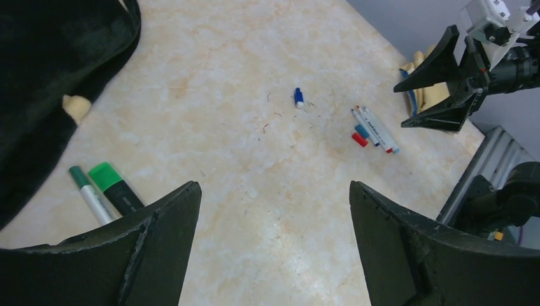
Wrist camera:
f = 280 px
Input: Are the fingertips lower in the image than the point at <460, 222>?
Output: No
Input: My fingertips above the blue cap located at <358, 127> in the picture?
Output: No
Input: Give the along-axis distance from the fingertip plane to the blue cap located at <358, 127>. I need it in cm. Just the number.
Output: 29.6
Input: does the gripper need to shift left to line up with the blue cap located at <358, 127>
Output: No
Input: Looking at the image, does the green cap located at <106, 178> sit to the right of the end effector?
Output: No
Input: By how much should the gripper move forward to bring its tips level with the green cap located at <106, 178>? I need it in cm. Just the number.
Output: 10.9
